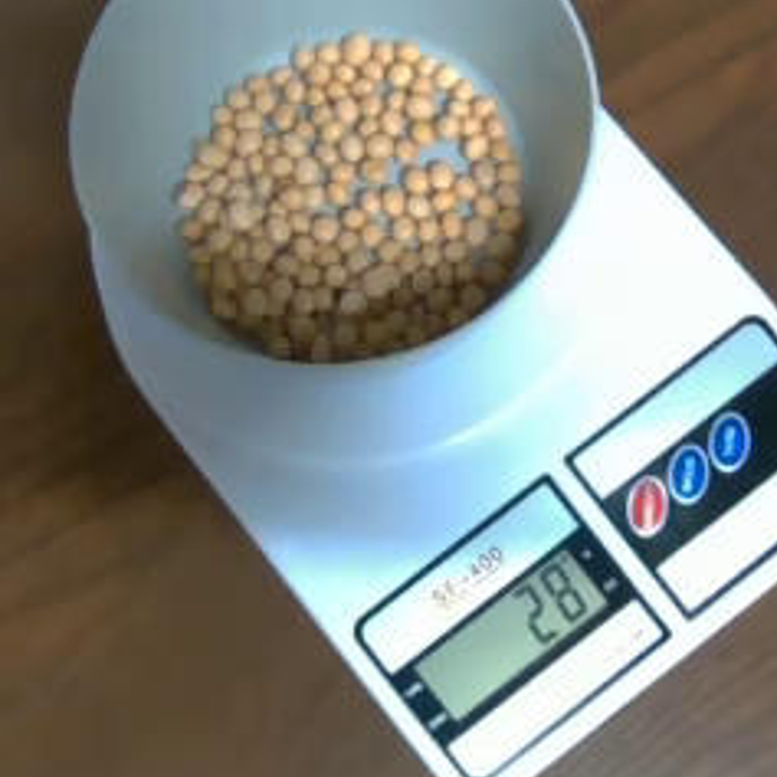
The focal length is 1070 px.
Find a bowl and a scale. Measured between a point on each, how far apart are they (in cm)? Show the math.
Bowl: pixel (355, 211), depth ~ 27.1 cm
Scale: pixel (749, 519), depth ~ 28.8 cm
Gap across the image ~ 13.1 cm
Depth gap = 28.8 - 27.1 = 1.7 cm
Distance = sqrt(gap across the image**2 + depth gap**2) = sqrt(13.1**2 + 1.7**2) = 13.2 cm
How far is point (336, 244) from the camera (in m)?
0.269
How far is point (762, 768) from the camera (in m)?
0.295
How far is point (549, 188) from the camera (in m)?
0.262
